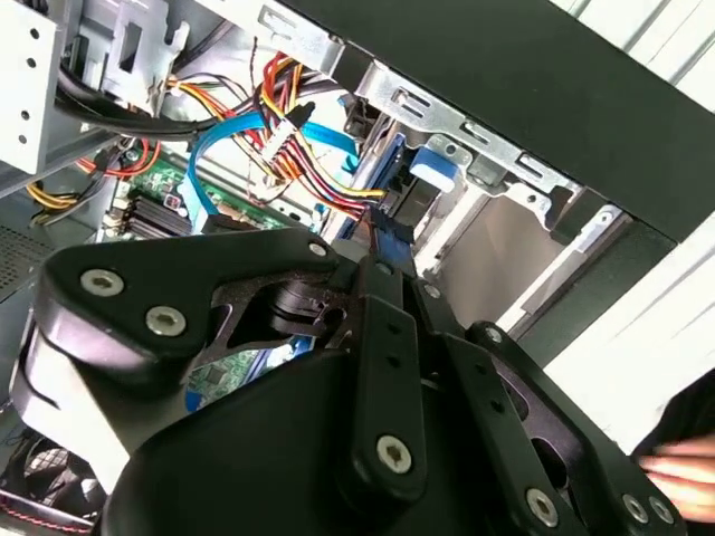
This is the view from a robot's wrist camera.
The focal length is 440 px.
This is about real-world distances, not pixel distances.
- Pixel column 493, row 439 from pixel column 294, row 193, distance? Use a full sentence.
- Pixel column 493, row 439 and pixel column 294, row 193 are 28.6 centimeters apart.
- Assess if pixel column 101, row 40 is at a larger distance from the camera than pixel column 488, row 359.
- Yes
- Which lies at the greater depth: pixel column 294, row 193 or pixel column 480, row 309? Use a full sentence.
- Of the pair pixel column 294, row 193 and pixel column 480, row 309, the one farther out is pixel column 294, row 193.
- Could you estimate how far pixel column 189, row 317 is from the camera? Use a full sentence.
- Pixel column 189, row 317 lies at roughly 7.2 centimeters from the camera.
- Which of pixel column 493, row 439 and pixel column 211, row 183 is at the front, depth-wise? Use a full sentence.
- The nearer to the camera, of pixel column 493, row 439 and pixel column 211, row 183, is pixel column 493, row 439.
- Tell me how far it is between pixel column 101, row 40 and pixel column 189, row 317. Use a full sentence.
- The actual distance between pixel column 101, row 40 and pixel column 189, row 317 is close to 30.7 centimeters.
